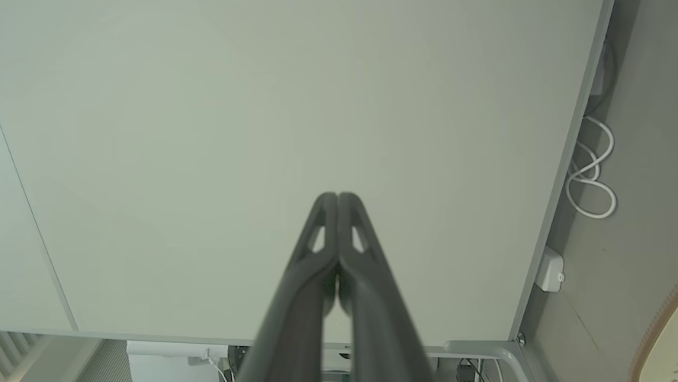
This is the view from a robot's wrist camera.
Depth of the spot at pixel (541, 284) from the viewer? Give it in mm.
915 mm
Depth of the spot at pixel (340, 176) from the viewer? Give it in mm.
779 mm
Depth of the spot at pixel (60, 308) from the viewer? Give it in mm.
986 mm
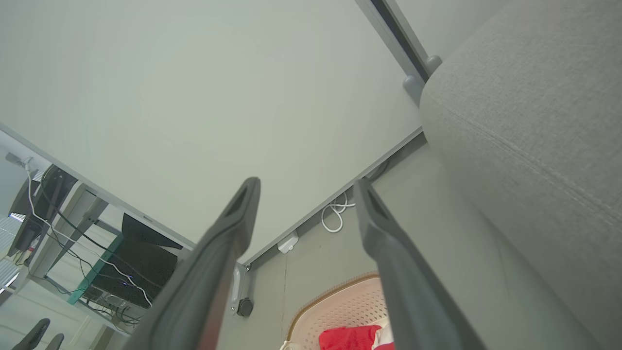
Depth of the spot at pixel (524, 294) from the viewer? Give it in mm.
398 mm
Depth of the spot at pixel (179, 206) from the viewer? Give it in mm.
854 mm
Depth of the spot at pixel (511, 219) from the viewer? Give it in mm.
258 mm
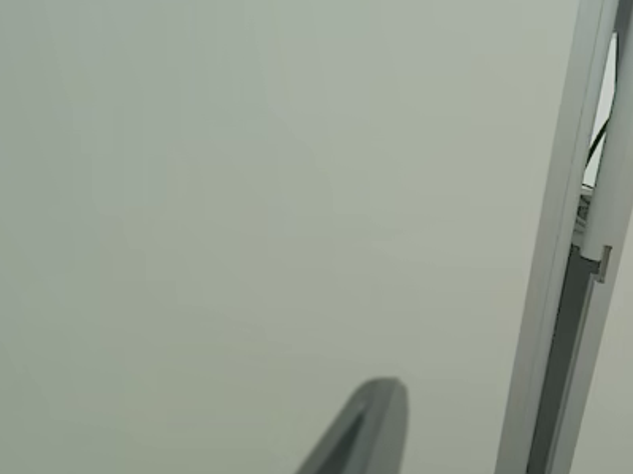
Depth of the spot at pixel (330, 463) from the viewer? Give it in mm.
91 mm
Depth of the spot at pixel (514, 81) from the viewer? Give it in mm.
627 mm
Depth of the spot at pixel (234, 229) from the viewer? Give it in mm.
679 mm
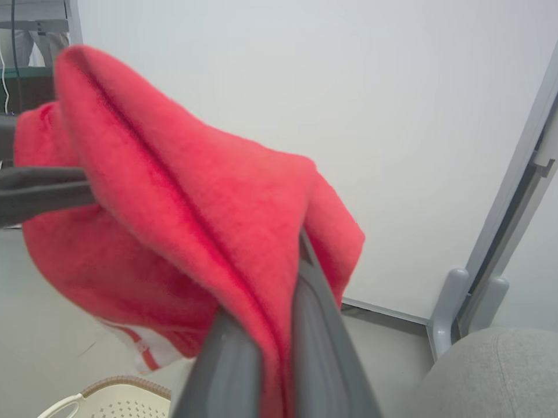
Depth of the spot at pixel (544, 382) from the viewer? Give it in mm.
270 mm
Depth of the spot at pixel (269, 113) from the viewer? Give it in mm.
606 mm
Depth of the spot at pixel (478, 334) from the viewer? Give it in mm.
375 mm
